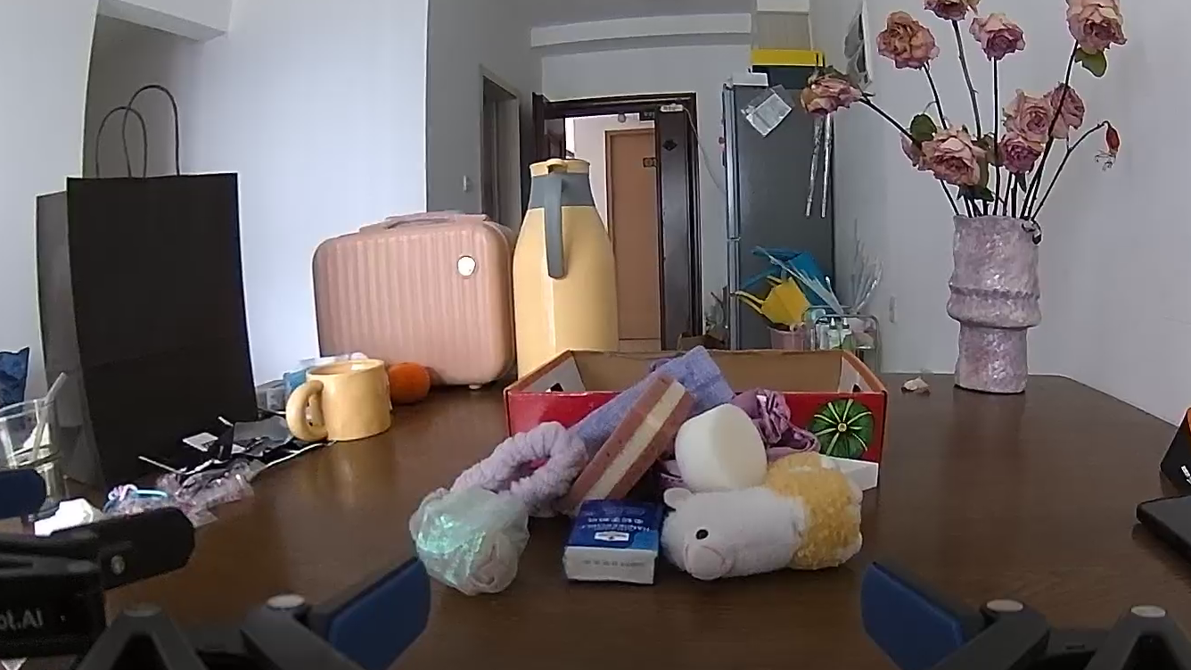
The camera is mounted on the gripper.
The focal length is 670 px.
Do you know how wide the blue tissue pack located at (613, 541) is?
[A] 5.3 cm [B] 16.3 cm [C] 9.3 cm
[A] 5.3 cm
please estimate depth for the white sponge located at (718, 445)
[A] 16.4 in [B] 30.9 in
[A] 16.4 in
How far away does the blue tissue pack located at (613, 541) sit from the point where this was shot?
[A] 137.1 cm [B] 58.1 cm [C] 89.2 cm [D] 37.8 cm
[D] 37.8 cm
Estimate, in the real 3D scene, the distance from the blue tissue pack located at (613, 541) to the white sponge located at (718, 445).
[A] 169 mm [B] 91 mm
[B] 91 mm
